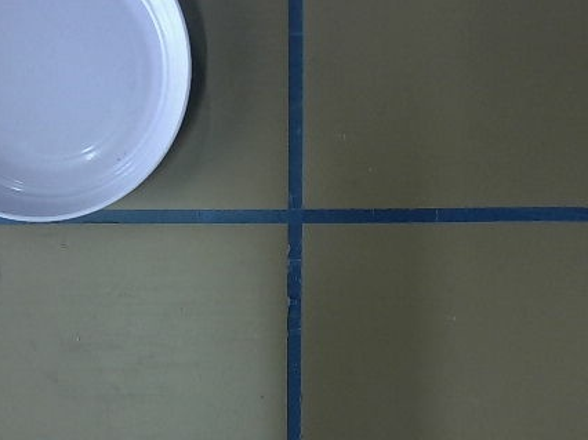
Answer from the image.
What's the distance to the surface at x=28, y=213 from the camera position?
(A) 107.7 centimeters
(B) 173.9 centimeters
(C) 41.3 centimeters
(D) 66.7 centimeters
C
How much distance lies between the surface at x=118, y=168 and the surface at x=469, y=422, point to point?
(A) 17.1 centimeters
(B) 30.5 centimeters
B
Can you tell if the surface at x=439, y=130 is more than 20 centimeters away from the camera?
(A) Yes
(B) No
A
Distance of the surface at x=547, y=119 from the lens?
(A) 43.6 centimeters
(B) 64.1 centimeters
A
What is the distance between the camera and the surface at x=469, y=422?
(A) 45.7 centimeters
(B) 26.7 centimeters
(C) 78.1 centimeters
A
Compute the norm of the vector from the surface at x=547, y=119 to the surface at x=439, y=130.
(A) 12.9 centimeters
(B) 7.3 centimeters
B
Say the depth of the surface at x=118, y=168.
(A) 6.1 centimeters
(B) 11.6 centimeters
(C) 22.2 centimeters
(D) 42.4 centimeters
D
